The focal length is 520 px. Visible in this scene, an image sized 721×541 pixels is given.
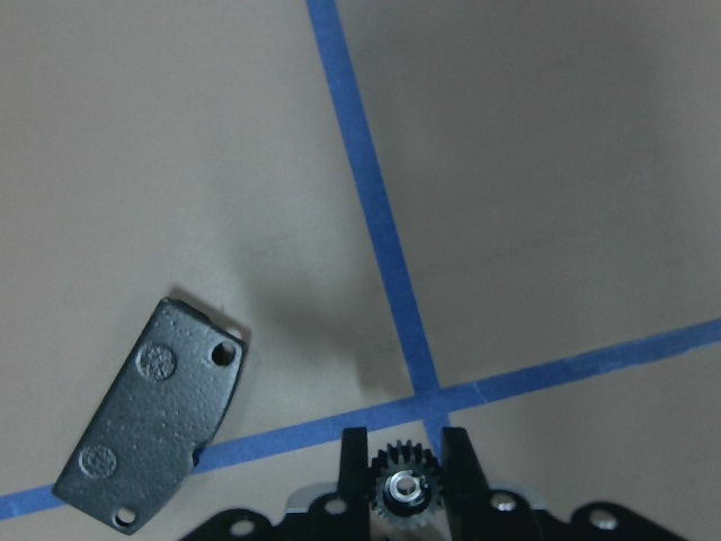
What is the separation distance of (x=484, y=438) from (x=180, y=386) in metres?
0.118

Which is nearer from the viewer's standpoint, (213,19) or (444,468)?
(444,468)

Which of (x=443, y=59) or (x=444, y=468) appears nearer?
(x=444, y=468)

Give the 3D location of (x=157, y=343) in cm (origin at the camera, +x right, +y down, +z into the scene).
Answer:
(-7.6, 2.6, 19.2)

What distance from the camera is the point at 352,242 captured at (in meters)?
0.196

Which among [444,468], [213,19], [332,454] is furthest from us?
[332,454]

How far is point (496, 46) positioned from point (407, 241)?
76 millimetres

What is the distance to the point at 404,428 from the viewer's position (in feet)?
0.675

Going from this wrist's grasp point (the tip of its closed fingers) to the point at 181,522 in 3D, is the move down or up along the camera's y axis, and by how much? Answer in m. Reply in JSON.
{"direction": "down", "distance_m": 0.044}

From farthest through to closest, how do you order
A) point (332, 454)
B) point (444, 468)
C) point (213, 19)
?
point (332, 454), point (213, 19), point (444, 468)

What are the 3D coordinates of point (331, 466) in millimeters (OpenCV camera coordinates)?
(-13, 77, 208)

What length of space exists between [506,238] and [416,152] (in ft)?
0.152

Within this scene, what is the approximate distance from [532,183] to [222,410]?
143 mm

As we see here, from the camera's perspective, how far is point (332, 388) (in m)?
0.204

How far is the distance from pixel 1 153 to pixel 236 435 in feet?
0.453

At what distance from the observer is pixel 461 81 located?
18.8cm

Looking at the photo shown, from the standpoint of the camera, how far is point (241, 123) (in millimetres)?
191

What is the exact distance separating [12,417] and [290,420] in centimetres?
11.0

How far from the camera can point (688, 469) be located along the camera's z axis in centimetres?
20.7

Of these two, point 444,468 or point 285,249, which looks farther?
point 285,249

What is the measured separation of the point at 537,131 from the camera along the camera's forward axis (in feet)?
0.624

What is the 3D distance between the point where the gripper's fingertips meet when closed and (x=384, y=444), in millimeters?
48

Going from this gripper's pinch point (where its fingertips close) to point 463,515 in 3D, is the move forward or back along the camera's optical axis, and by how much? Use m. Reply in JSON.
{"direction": "back", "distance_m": 0.041}

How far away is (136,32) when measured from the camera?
187mm

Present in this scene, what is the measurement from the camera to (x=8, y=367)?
0.204m

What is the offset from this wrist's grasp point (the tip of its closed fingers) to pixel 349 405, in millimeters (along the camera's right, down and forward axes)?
(-18, -6, 45)

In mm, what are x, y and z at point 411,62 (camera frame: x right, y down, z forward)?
(17, -75, 187)
